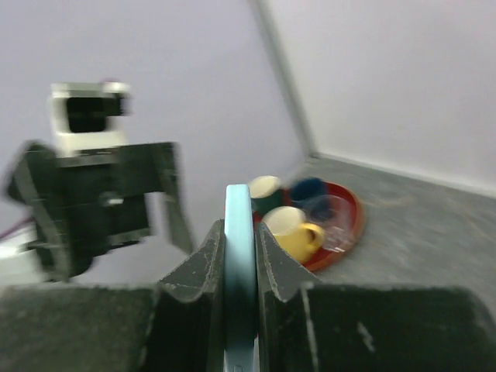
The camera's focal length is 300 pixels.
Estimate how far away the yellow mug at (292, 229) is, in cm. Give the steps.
Physical size ≈ 12.3 cm
Edge pixels: (271, 210), (315, 251)
Size in pixels = √((315 - 271)² + (251 - 210)²) = 60 px
Distance from the camera = focal length · physical size / size in pixels = 300 · 12.3 / 60 = 61.5 cm
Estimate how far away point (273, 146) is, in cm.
94.5
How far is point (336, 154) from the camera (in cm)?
93.8
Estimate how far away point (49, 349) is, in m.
0.03
